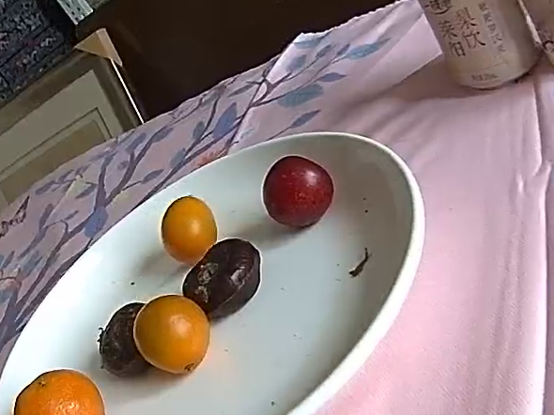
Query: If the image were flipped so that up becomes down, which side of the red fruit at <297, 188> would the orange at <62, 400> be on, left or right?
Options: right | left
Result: left
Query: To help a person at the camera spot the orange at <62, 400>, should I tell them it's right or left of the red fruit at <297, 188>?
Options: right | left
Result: left
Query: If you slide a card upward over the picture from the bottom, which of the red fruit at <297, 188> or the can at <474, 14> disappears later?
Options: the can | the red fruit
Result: the can
